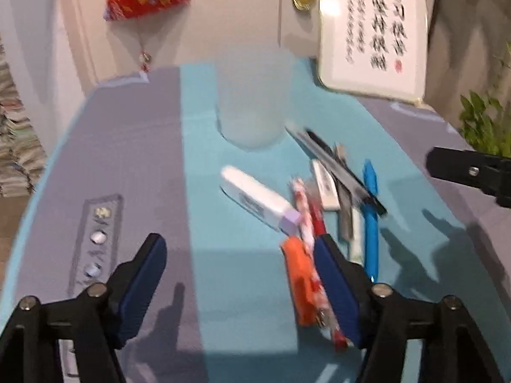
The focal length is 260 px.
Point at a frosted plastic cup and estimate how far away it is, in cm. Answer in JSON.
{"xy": [252, 76], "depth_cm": 22.0}
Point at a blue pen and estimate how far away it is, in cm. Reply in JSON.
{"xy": [370, 216], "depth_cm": 19.3}
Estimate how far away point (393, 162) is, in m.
0.258
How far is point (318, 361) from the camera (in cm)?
12.3
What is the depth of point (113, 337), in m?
0.057
